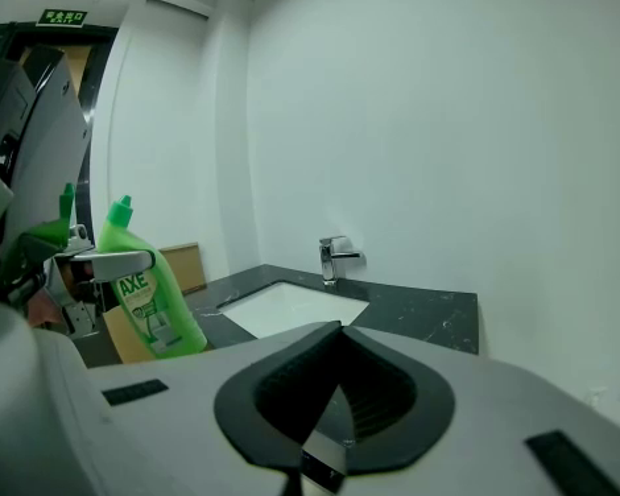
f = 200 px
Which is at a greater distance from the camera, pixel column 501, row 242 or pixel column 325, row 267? pixel column 325, row 267
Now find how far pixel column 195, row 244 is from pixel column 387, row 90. 134.9 cm
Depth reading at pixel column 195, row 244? 125.8 cm
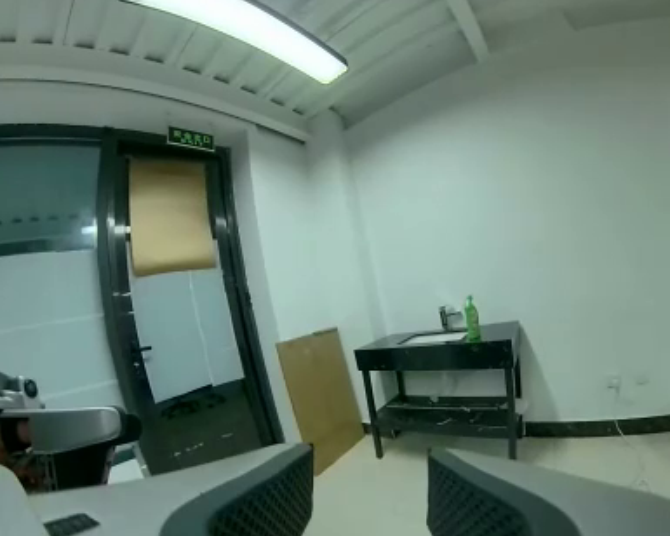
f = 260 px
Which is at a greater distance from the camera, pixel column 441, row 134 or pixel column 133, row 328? pixel column 441, row 134
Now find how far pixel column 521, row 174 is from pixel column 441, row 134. 70.4 cm
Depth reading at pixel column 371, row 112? 241.7 cm
